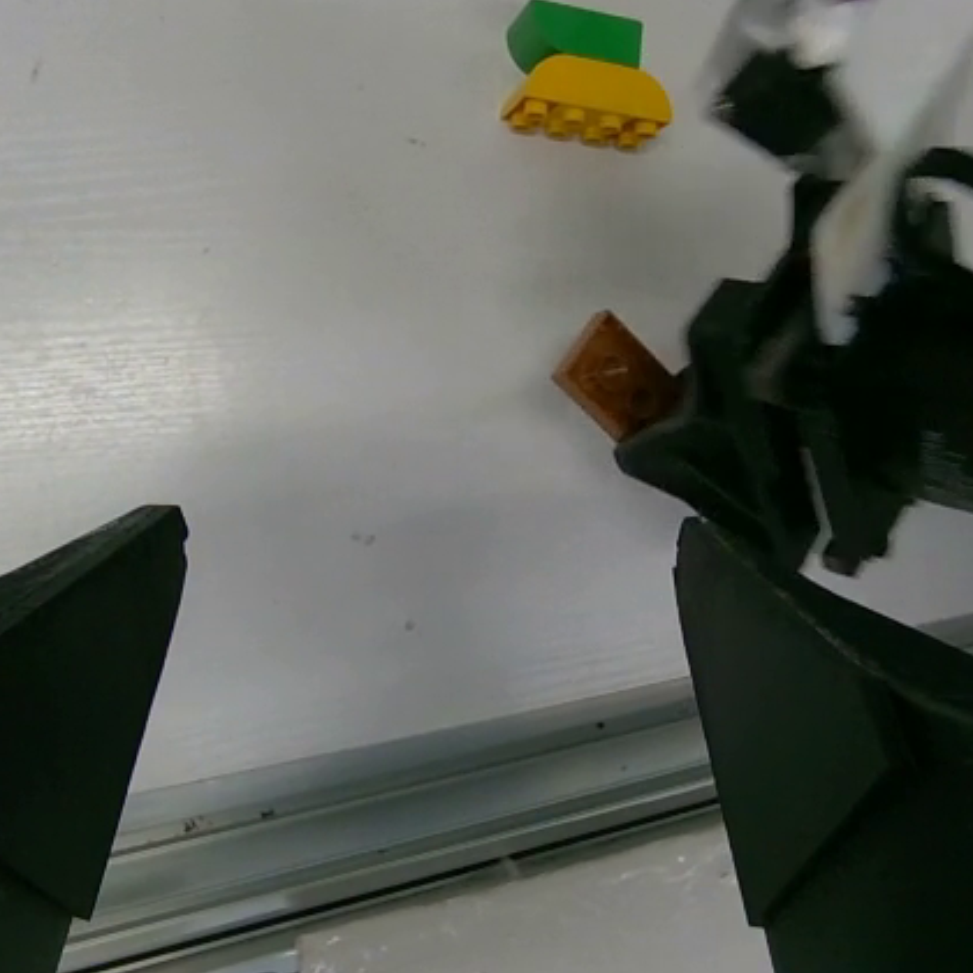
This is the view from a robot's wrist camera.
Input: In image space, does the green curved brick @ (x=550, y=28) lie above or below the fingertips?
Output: above
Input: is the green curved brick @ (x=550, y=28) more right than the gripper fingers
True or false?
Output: true
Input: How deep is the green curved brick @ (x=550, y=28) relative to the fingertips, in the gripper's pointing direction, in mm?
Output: 261 millimetres
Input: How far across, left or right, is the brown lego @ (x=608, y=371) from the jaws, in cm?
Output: right by 6 centimetres
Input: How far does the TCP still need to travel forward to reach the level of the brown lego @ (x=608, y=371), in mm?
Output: 141 millimetres
